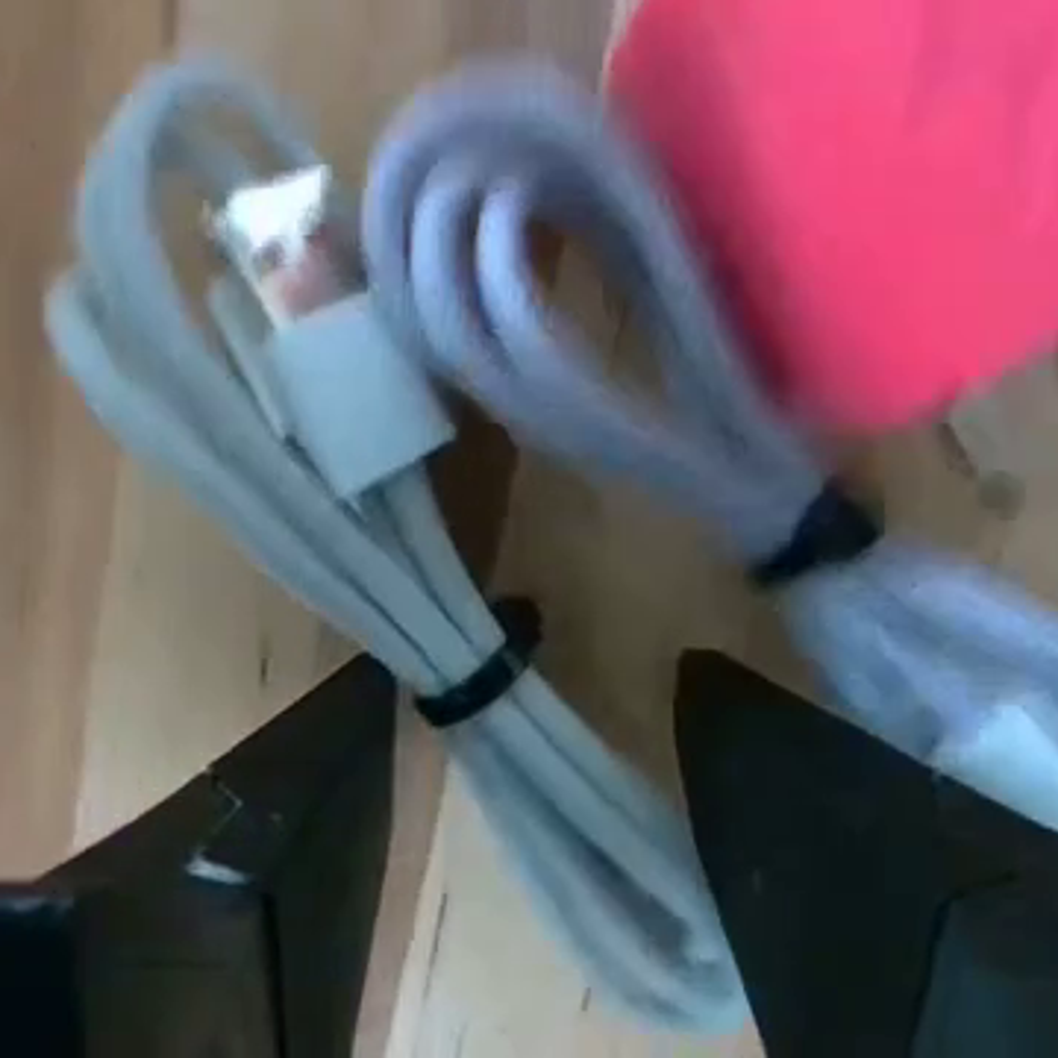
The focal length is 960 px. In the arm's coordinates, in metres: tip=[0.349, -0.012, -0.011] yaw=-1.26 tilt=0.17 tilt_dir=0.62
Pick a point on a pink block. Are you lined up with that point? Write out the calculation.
Pink block: pixel (903, 177)
Spot straight below the gripper: (556, 702)
Gap right in the image ~ 0.023 m
Gap up in the image ~ 0.051 m
Image right, in the arm's axes = (cos(yaw), sin(yaw)) = (cos(-1.26), sin(-1.26)) = (0.306, -0.952)
Image up, in the arm's axes = (-sin(yaw), cos(yaw)) = (0.952, 0.306)
Move = gap right * image right + gap up * image up = 0.023 * (0.306, -0.952) + 0.051 * (0.952, 0.306) = (0.056, -0.006) m
Goal = tip + move = (0.349, -0.012) + (0.056, -0.006) = (0.405, -0.018) m
Distance to move = sqrt(0.056**2 + (-0.006)**2) = 0.056 m
Lined up (within 0.02 m)? 0.056 >= 0.02, so no
